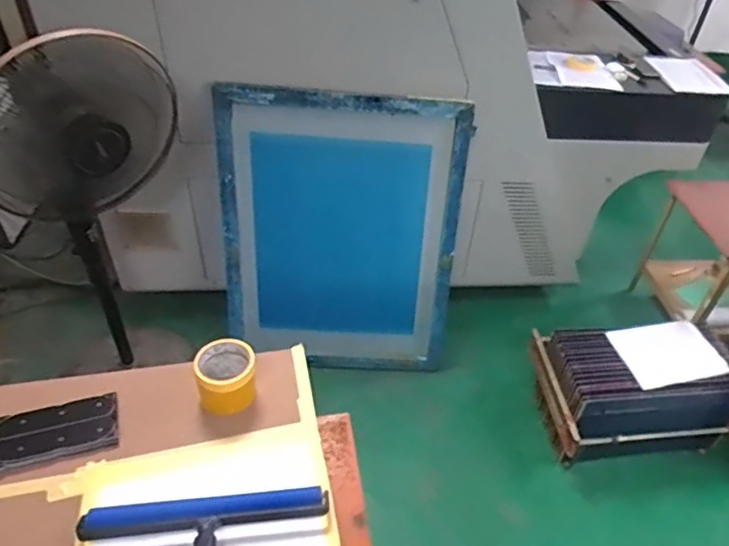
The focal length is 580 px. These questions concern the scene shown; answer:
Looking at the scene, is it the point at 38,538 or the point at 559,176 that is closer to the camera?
the point at 38,538

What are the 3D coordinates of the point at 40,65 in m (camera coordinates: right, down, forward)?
(-0.589, -0.380, 1.114)

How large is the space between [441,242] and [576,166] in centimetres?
58.0

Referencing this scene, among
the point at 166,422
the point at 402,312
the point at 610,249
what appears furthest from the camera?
the point at 610,249

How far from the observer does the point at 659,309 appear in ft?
7.687

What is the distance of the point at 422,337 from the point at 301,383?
1.036m

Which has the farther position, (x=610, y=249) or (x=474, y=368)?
(x=610, y=249)

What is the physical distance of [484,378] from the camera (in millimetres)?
2014

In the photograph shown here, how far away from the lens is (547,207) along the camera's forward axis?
6.679 ft

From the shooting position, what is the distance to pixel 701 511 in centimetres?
162.6

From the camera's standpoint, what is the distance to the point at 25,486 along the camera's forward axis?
82.8cm

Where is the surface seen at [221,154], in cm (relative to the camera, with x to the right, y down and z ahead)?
(-39.3, -32.8, 164.9)

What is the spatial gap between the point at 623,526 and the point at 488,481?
16.25 inches

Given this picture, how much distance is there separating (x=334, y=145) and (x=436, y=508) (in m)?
1.142

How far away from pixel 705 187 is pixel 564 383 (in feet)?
3.307

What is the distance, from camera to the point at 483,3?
5.182 feet

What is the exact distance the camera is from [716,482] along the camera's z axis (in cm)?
168.1

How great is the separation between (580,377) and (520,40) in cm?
99.3

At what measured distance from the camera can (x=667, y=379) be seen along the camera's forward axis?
5.253 feet

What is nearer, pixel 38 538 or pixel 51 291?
pixel 38 538

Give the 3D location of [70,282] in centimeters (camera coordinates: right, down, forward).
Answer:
(-104.7, 3.6, 216.0)

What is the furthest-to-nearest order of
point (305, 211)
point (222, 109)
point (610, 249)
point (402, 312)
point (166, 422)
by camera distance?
1. point (610, 249)
2. point (402, 312)
3. point (305, 211)
4. point (222, 109)
5. point (166, 422)

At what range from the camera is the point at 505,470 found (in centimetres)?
180.7
